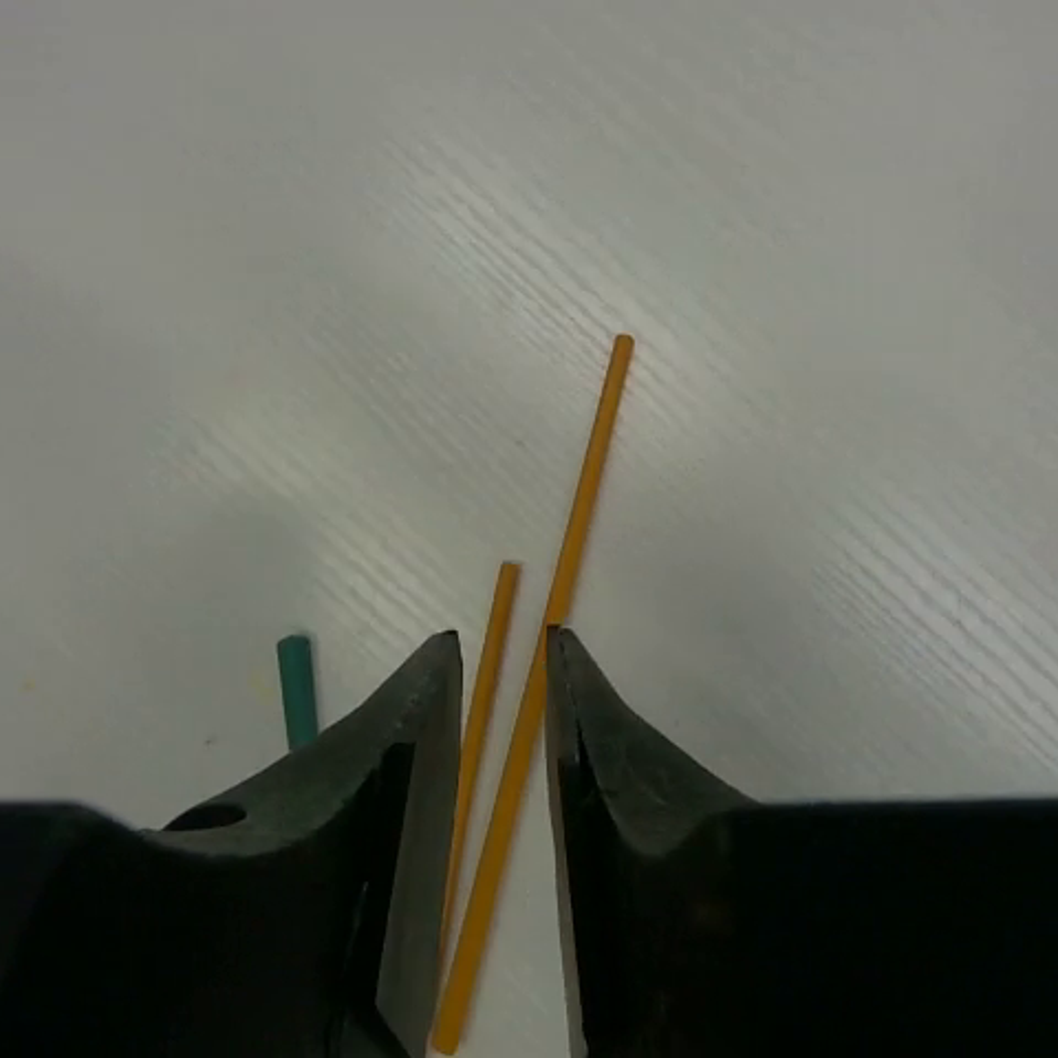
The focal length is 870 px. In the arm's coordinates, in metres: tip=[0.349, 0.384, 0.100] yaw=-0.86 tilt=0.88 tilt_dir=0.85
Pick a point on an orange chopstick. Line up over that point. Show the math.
Orange chopstick: at (468, 959)
Going straight down, the gripper lands at: (552, 613)
Offset right in the image: about -0.024 m
Offset up in the image: about -0.089 m
Image right, in the arm's axes = (cos(yaw), sin(yaw)) = (cos(-0.86), sin(-0.86)) = (0.652, -0.758)
Image up, in the arm's axes = (-sin(yaw), cos(yaw)) = (0.758, 0.652)
Move = offset right * image right + offset up * image up = -0.024 * (0.652, -0.758) + (-0.089) * (0.758, 0.652) = (-0.083, -0.040) m
Goal = tip + move = (0.349, 0.384) + (-0.083, -0.040) = (0.266, 0.344) m
Length of the move = sqrt((-0.083)^2 + (-0.040)^2) = 0.092 m
Already lined up (within 0.02 m)? 0.092 >= 0.02, so no
